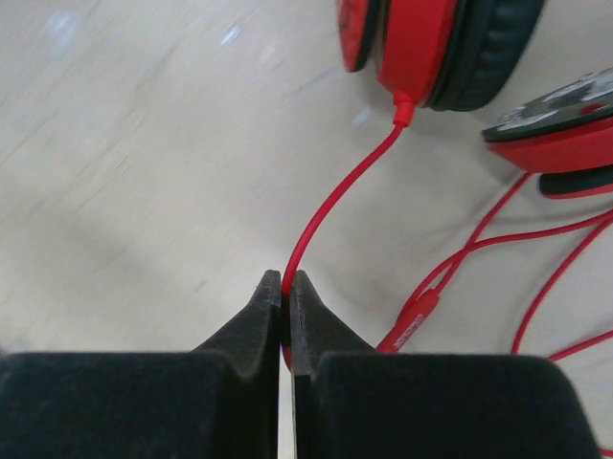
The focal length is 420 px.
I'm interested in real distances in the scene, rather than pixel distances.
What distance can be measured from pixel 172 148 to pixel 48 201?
0.077 m

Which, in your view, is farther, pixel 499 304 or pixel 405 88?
pixel 499 304

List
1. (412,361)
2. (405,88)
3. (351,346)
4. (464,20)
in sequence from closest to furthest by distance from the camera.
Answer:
(412,361)
(351,346)
(464,20)
(405,88)

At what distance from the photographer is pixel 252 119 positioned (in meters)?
0.200

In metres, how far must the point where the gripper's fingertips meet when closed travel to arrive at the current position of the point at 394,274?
0.080

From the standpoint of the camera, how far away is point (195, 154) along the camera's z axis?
20.6 cm

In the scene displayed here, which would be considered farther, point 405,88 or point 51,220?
point 51,220

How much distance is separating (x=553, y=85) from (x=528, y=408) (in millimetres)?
195

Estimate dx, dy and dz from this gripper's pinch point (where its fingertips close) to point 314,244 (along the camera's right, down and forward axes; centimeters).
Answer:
(1.1, -1.0, 6.1)

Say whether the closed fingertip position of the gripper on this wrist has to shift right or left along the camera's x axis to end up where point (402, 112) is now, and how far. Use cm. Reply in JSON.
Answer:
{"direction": "right", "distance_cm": 4.0}

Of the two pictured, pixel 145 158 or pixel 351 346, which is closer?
pixel 351 346

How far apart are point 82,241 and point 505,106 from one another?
0.727ft

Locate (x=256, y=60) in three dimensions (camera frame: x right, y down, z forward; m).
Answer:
(-0.024, -0.079, 0.194)

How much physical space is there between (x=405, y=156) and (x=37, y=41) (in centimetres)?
18.9

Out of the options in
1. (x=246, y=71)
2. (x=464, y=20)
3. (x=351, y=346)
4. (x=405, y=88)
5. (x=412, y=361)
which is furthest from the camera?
(x=246, y=71)

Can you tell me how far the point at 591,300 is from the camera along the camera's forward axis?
0.672 feet

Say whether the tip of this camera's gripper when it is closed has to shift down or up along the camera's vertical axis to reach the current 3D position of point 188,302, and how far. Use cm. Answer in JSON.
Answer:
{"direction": "down", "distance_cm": 2.2}

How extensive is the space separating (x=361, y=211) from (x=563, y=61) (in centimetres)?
10.8

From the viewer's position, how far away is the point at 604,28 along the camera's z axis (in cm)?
18.0

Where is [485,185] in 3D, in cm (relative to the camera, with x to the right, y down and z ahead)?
(8.3, -2.0, 19.8)

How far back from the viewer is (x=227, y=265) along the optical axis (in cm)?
21.6

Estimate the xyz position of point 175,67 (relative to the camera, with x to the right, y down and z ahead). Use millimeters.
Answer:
(-63, -78, 198)

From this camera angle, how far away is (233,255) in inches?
8.46

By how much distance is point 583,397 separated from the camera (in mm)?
215

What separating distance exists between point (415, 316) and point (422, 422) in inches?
7.43

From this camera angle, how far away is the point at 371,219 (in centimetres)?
20.5

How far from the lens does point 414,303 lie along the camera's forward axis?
212 mm
